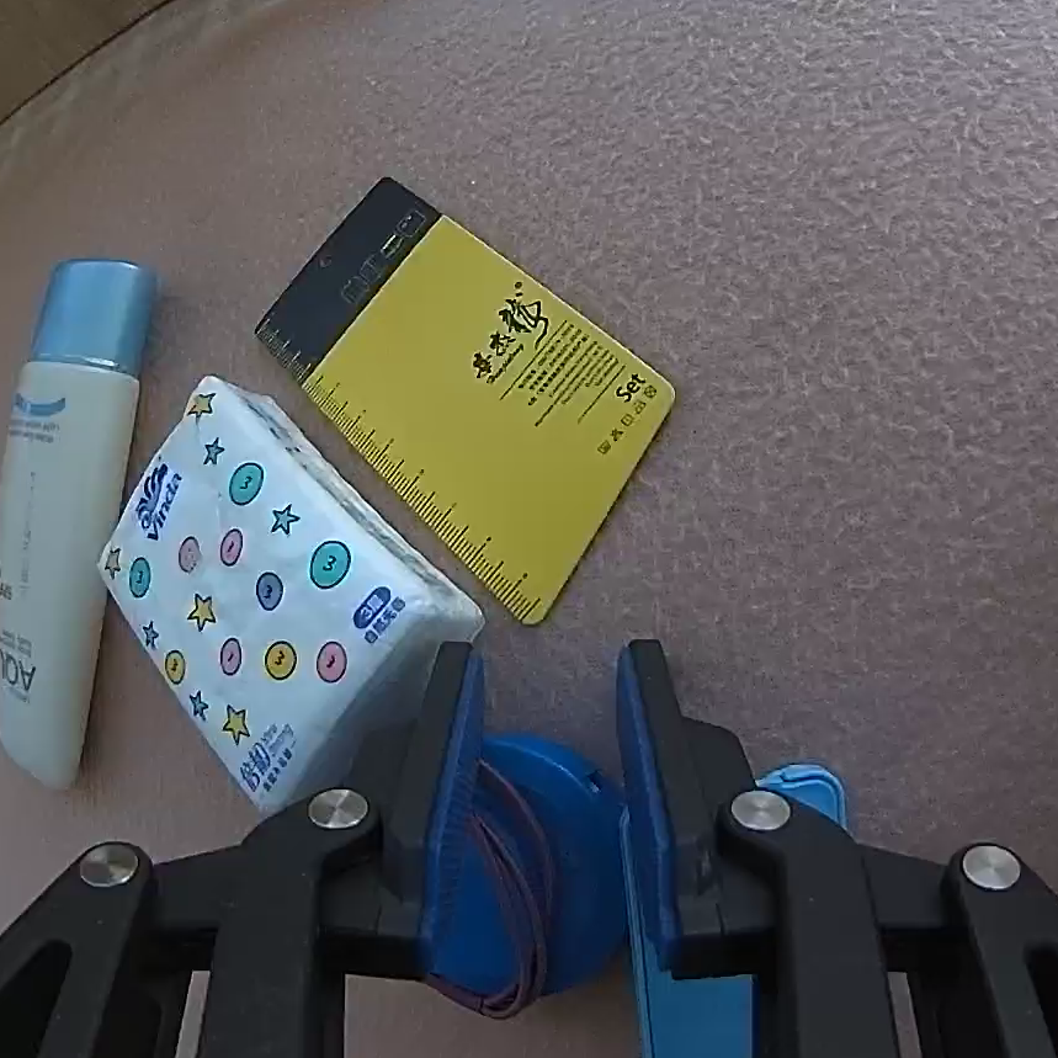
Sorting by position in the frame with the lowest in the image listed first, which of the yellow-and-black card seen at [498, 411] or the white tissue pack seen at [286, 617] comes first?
The white tissue pack.
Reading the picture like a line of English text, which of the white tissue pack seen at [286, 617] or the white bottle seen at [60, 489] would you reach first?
The white bottle.
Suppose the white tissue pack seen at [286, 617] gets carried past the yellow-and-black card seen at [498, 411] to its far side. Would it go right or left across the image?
Right.
